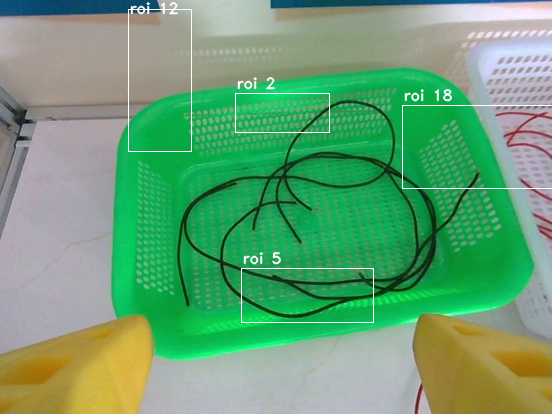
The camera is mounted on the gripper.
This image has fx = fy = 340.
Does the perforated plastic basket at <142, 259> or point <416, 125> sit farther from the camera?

Between the perforated plastic basket at <142, 259> and point <416, 125>, the greater distance from the camera belongs to point <416, 125>.

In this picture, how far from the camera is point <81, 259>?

Relative to the camera, point <81, 259> sits at a depth of 40cm.

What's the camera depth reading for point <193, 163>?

The distance from the camera to point <193, 163> comes out to 43cm.

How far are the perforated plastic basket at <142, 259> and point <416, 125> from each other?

The Euclidean distance from the perforated plastic basket at <142, 259> to point <416, 125> measures 35cm.

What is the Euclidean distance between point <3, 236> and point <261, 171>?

The direct distance between point <3, 236> and point <261, 171> works out to 32cm.

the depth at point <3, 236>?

The range from the camera to point <3, 236> is 41cm.

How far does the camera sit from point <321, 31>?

In camera coordinates, point <321, 31> has a depth of 40cm.

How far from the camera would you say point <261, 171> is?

The camera sees point <261, 171> at a depth of 43cm.

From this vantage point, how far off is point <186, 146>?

Relative to the camera, point <186, 146> sits at a depth of 41cm.

